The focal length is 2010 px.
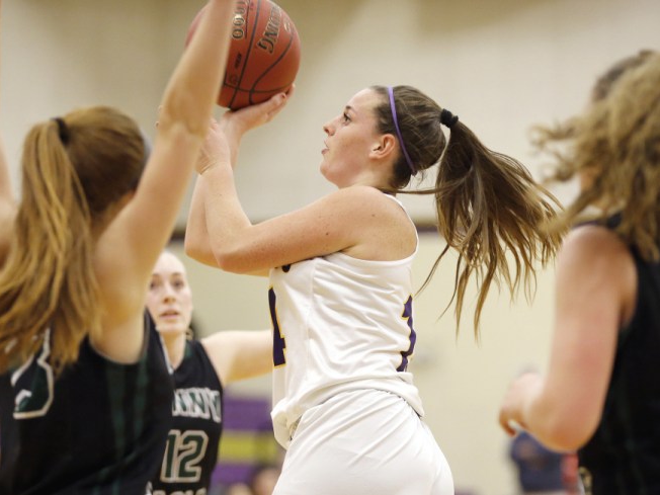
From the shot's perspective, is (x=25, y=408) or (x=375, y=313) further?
(x=375, y=313)

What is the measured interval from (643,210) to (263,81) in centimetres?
344

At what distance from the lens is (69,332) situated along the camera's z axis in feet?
14.5

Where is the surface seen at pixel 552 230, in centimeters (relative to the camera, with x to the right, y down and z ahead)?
(48, -4, 435)

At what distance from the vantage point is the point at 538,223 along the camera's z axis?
7329 millimetres

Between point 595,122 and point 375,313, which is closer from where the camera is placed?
point 595,122

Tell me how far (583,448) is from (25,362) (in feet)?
4.18

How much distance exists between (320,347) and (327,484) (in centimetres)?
50

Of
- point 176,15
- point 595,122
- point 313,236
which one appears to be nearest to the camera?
point 595,122

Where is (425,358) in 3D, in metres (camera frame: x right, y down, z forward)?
(0.93, 1.09, 19.66)

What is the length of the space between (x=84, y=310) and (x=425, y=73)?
54.0 ft

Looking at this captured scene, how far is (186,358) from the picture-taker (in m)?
8.90

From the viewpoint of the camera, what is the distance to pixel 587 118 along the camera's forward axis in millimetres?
4371

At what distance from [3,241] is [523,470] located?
13498 mm

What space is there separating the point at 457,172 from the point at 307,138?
14.2m

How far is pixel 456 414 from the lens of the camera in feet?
63.9

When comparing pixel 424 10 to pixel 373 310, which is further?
pixel 424 10

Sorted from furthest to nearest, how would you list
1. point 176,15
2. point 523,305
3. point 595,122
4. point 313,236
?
point 176,15 → point 523,305 → point 313,236 → point 595,122

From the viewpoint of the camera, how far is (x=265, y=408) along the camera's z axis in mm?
20781

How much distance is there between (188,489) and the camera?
8273mm

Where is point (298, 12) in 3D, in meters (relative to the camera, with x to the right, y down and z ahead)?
(-0.34, -2.52, 21.66)

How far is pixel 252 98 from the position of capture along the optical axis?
753cm

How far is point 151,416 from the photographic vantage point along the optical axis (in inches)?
187
